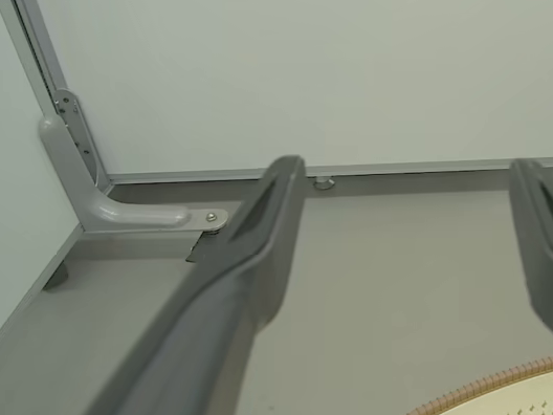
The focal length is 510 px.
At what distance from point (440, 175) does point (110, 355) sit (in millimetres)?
644

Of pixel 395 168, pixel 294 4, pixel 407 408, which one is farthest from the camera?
pixel 395 168

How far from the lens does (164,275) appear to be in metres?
0.885

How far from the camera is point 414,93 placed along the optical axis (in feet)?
2.636

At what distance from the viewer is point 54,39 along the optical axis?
85.9 centimetres

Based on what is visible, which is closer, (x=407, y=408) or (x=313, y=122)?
(x=407, y=408)

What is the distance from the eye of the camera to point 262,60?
81.7 cm

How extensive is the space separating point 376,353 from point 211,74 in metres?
0.499

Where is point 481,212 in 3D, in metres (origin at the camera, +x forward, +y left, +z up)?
(0.875, -0.367, -0.010)

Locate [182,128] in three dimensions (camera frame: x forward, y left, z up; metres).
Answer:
(0.915, 0.153, 0.135)

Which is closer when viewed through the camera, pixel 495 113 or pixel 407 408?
pixel 407 408

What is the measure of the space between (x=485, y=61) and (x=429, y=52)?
0.090 m

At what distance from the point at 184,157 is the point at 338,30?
35.8 centimetres

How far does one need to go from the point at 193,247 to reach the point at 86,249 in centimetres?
20.5

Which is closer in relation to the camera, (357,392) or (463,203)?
(357,392)

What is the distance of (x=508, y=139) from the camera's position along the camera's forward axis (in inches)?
32.29

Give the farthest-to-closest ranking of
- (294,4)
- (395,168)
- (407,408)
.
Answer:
(395,168) > (294,4) > (407,408)

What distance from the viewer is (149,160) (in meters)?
0.967

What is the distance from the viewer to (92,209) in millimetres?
868

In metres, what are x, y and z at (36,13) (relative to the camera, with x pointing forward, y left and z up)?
(0.832, 0.352, 0.291)

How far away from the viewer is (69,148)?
2.705ft

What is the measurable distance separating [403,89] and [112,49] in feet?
1.504

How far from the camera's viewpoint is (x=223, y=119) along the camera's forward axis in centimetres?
89.1
